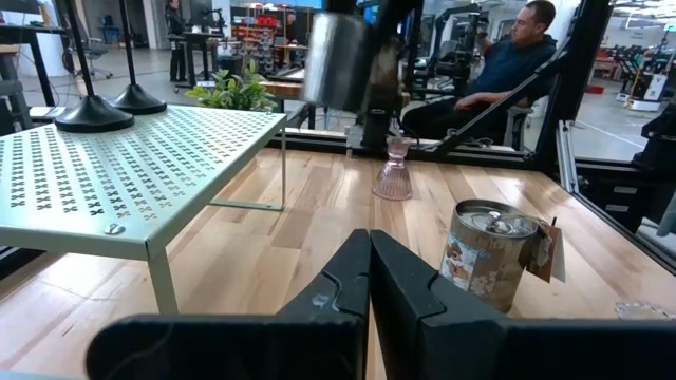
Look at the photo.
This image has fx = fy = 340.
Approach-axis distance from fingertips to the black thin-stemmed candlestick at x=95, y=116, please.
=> Around 0.253 meters
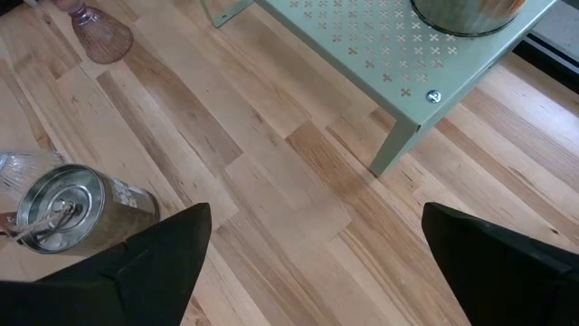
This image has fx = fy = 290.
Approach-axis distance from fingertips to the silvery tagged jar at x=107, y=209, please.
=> Around 0.119 meters
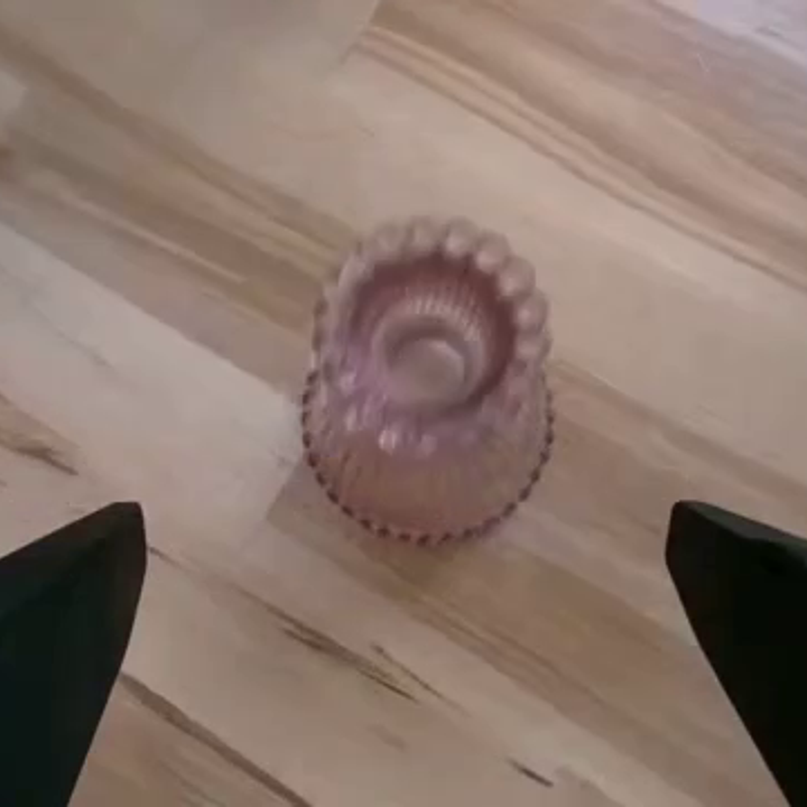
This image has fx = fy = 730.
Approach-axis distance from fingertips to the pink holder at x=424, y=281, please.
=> Around 0.030 meters
